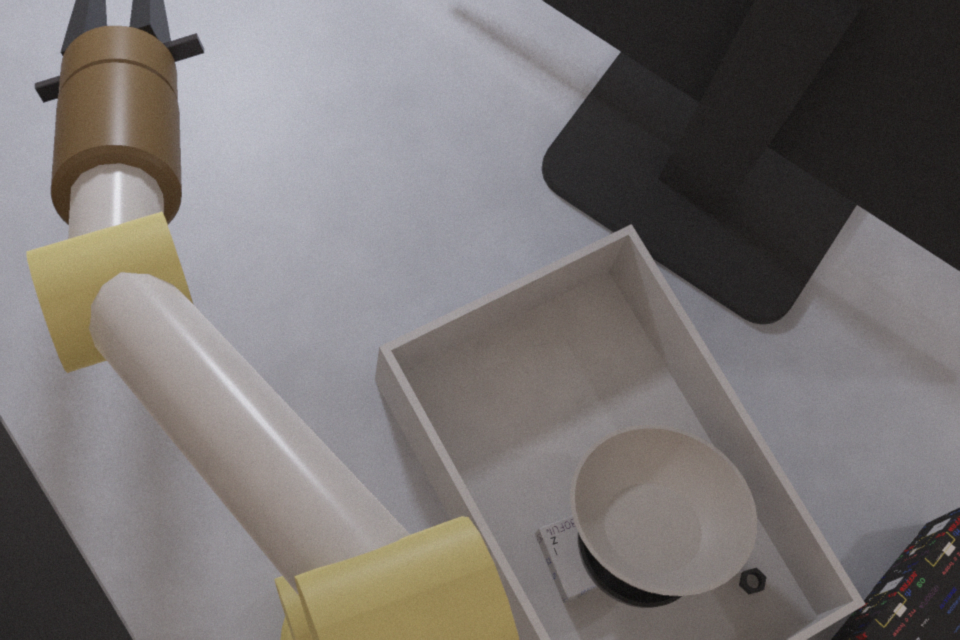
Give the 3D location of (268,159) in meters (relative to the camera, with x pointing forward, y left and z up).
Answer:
(1.059, 0.159, 0.121)

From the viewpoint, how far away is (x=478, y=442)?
1.001 m

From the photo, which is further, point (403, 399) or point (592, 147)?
point (592, 147)

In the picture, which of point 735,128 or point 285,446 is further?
point 735,128

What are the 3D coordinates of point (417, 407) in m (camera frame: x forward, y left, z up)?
(0.930, 0.041, -0.058)

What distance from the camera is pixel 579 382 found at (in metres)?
1.024

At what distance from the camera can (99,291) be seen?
658 millimetres

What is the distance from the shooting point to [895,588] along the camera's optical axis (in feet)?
3.079

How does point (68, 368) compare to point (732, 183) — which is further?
point (732, 183)

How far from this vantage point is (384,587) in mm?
498

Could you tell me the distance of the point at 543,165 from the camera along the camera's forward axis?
3.521 ft

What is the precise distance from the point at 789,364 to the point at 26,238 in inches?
22.30

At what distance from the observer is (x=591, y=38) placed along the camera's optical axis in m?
1.125

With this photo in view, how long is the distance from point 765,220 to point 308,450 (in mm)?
601

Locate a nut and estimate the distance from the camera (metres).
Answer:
[759,577], 0.986 metres

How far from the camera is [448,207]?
3.485 ft

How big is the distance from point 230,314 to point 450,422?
6.96 inches

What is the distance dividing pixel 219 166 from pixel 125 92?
30.4cm
